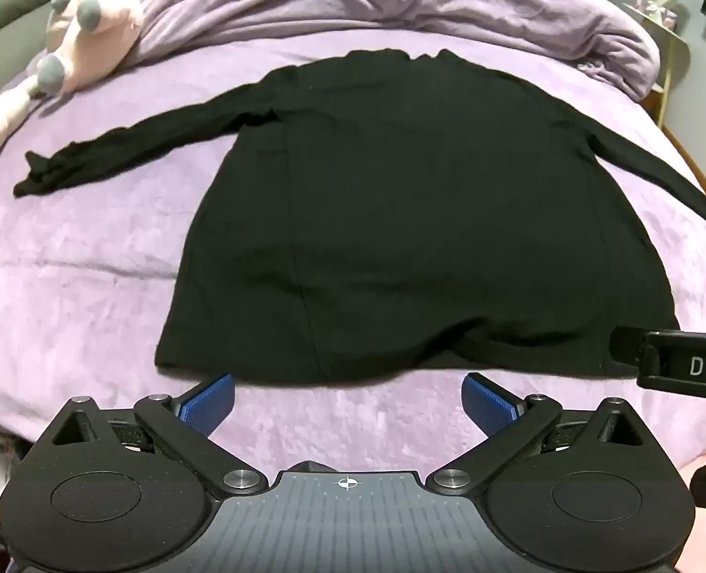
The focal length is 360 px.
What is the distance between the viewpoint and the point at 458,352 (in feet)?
0.79

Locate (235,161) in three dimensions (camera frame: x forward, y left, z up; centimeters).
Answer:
(34.1, 12.1, 13.1)

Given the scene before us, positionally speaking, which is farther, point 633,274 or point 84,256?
point 84,256

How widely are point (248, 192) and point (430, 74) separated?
0.34 metres

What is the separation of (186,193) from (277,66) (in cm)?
33.6

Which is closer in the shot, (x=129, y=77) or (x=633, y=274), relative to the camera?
(x=633, y=274)

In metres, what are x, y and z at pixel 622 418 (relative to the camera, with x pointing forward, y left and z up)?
(0.073, -0.075, -0.036)

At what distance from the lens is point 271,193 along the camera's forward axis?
1.016ft

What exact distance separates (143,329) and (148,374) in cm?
4.2

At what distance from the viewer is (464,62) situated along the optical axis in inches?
18.98

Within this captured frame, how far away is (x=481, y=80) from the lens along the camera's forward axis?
17.86 inches

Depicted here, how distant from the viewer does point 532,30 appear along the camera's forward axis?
551mm

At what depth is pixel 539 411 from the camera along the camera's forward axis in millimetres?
85

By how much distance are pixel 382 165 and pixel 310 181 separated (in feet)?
0.23

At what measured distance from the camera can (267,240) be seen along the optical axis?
0.916ft

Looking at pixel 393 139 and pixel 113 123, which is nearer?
pixel 393 139

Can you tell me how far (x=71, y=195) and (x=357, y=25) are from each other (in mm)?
634

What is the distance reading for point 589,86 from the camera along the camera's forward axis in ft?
1.72

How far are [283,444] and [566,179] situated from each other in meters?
0.37

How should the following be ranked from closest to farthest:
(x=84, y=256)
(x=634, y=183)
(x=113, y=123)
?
(x=84, y=256) < (x=634, y=183) < (x=113, y=123)

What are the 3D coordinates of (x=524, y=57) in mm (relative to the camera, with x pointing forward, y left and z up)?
(565, -360, 477)

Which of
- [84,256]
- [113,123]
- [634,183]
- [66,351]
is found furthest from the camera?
[113,123]

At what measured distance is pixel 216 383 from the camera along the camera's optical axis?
0.12 m
